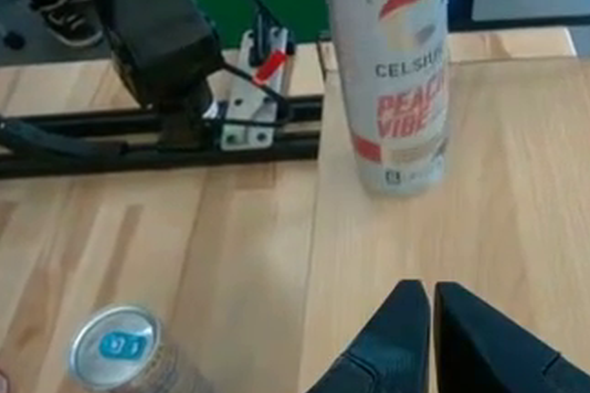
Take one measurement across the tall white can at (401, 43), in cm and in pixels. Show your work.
Real size ≈ 5.8 cm
Opposite edges: (333, 43), (446, 43)
Size in pixels = 446 - 333 = 113 px
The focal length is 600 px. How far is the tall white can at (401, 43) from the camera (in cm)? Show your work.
Distance = focal length * real size / size in pixels = 600 * 5.8 / 113 = 30.8 cm
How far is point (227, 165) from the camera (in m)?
0.595
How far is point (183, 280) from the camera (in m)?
0.513
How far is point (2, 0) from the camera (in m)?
2.366
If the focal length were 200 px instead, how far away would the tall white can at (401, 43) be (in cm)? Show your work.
Distance = focal length * real size / size in pixels = 200 * 5.8 / 113 = 10.3 cm
